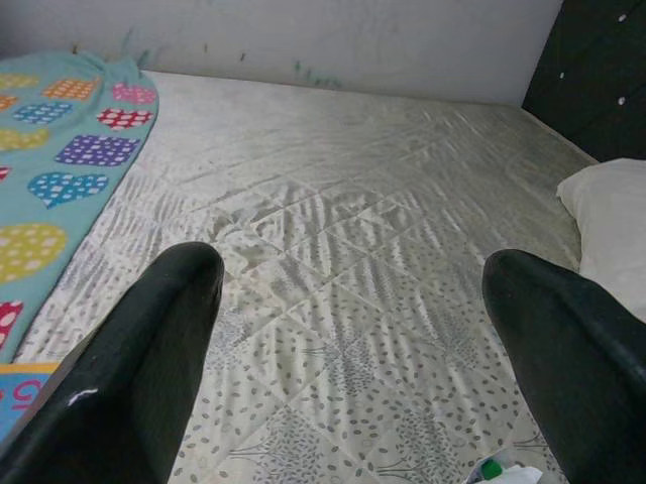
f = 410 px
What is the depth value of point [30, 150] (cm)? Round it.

The depth of point [30, 150] is 80 cm.

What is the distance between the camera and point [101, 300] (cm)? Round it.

From where the picture was taken, point [101, 300] is about 53 cm away.

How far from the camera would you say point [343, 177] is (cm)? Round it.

Judging by eye, point [343, 177] is 89 cm from the camera.

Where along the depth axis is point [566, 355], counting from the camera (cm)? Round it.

The distance from the camera to point [566, 355] is 7 cm.

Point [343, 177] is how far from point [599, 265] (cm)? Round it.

A string stretched from point [599, 265] to point [343, 177] would measure 50 cm.

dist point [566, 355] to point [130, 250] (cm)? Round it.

From point [566, 355] to point [130, 250] it is 64 cm.

